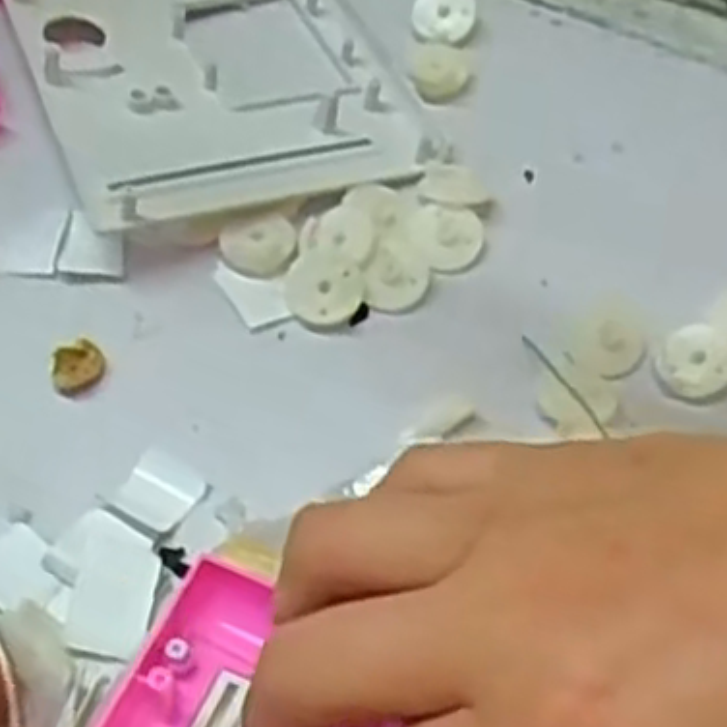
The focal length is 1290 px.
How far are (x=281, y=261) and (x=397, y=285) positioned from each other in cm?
3.6

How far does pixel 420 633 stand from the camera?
226 millimetres

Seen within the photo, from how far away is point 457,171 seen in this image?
42.3 cm

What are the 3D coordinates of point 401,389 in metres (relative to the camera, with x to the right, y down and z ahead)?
(0.011, 0.008, 0.374)

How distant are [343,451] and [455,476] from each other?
0.104 metres

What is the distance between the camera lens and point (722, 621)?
21.0cm

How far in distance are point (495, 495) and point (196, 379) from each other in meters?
0.147

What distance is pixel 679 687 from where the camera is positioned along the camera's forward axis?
0.676 feet

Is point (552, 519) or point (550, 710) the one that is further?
point (552, 519)

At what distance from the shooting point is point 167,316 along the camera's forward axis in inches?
15.15

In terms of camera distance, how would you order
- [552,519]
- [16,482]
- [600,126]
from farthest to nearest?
1. [600,126]
2. [16,482]
3. [552,519]

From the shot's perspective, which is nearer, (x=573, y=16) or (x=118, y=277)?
(x=118, y=277)

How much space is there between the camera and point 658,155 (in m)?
0.441

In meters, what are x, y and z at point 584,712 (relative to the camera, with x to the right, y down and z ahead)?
(0.036, 0.056, 0.207)

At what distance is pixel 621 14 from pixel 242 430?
229 millimetres

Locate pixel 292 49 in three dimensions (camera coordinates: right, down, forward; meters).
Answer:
(-0.025, -0.110, 0.459)

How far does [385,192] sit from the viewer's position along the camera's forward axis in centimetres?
41.4

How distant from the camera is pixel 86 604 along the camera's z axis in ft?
1.049

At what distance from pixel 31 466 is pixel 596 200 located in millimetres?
202

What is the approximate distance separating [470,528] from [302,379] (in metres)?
0.142

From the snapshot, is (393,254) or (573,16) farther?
(573,16)

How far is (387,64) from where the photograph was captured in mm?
444

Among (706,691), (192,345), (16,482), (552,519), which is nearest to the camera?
(706,691)
